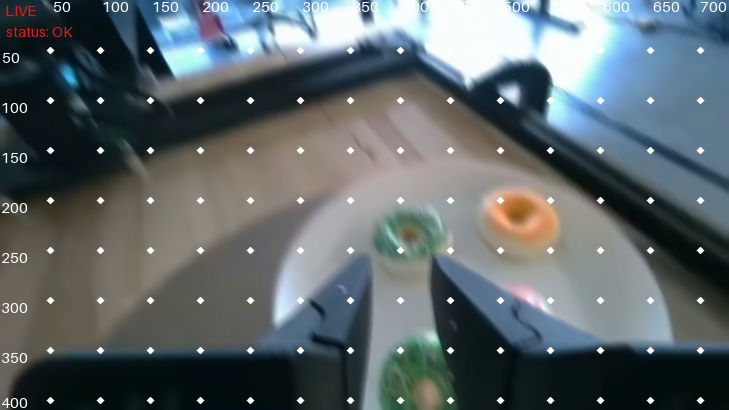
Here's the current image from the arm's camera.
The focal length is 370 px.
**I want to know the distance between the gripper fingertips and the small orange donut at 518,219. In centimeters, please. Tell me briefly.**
About 13.7 cm straight-line.

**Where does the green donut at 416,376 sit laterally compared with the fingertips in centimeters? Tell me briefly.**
0.8 cm right, approximately.

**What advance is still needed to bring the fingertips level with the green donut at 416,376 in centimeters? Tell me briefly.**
The green donut at 416,376: 2.0 cm.

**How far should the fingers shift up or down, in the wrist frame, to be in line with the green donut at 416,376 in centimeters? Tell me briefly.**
6.2 cm down.

